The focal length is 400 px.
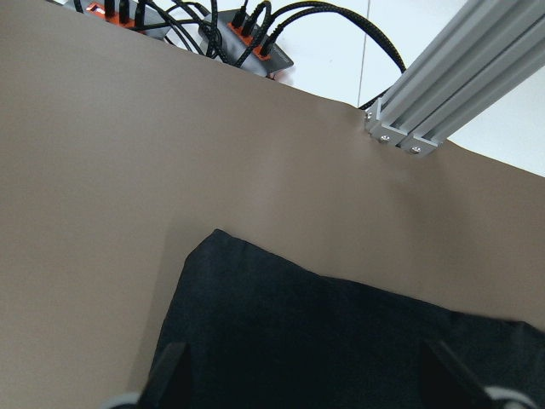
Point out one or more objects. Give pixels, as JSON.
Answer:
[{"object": "power strip", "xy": [247, 47]}]

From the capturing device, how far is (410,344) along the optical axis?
1.001ft

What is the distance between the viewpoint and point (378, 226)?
13.40 inches

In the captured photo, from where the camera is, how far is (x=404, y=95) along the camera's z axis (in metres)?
0.330

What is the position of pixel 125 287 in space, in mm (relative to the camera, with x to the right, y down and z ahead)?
(-98, 54, 263)

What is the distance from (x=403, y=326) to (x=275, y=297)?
4.16 inches

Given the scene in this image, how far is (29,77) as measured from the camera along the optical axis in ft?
0.975

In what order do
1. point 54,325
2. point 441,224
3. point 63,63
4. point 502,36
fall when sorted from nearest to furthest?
point 54,325 < point 502,36 < point 63,63 < point 441,224

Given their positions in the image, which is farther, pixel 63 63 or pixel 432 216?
pixel 432 216

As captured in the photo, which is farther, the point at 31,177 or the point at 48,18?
the point at 48,18

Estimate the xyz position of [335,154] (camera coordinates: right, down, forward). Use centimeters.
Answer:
(5.6, -4.7, 35.5)

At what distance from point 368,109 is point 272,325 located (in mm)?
236

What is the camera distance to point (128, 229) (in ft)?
0.909

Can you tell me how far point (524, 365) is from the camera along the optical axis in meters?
0.326

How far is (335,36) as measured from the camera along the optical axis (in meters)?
0.525

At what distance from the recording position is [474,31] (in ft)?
0.882

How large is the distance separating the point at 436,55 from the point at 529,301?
23.3 cm

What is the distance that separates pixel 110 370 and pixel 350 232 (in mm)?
202
